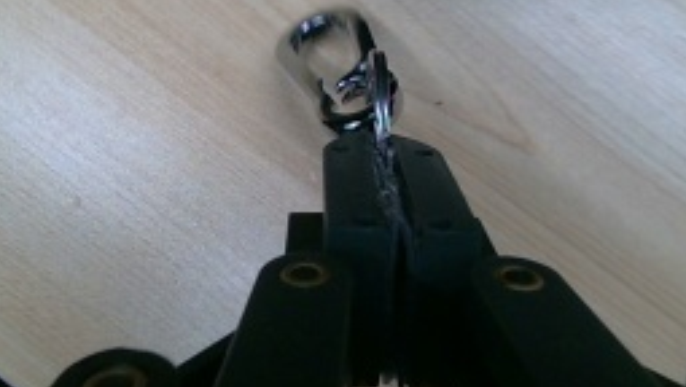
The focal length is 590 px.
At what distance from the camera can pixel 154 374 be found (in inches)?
2.39

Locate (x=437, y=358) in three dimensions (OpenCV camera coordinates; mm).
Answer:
(13, 24, 85)

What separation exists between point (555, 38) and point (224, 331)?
115 millimetres

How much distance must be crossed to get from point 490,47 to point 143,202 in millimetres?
100

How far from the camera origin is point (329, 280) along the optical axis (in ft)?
0.246

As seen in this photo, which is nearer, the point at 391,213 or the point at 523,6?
the point at 391,213

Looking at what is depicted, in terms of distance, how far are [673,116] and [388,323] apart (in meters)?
0.108

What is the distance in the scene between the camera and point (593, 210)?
0.498ft

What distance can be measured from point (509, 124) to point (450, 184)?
6.4cm

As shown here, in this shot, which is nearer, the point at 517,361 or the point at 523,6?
the point at 517,361

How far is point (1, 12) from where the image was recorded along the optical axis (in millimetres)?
153

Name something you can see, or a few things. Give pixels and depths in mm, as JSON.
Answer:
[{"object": "small silver snap clasp", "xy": [332, 55], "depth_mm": 151}]

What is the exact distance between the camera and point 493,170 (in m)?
0.152

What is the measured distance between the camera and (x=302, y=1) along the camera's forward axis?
0.493ft

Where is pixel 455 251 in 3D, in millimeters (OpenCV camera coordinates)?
(15, 8, 81)

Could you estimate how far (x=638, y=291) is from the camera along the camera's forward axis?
0.502ft

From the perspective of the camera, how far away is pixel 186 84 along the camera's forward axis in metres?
0.153

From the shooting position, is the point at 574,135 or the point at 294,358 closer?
the point at 294,358
